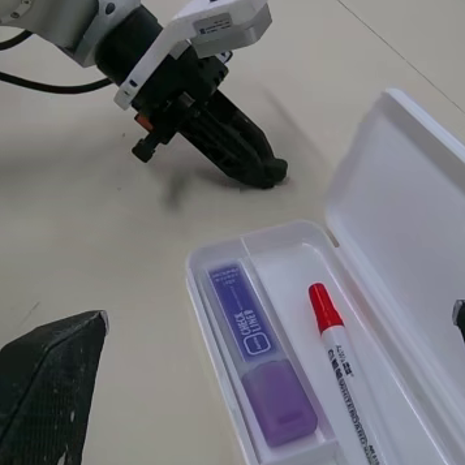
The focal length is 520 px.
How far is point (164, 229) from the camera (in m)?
0.340
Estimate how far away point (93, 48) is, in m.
0.317
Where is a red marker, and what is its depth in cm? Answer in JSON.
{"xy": [386, 464], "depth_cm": 22.0}
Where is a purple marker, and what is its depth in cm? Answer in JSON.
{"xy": [281, 405], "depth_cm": 23.7}
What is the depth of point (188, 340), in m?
0.281
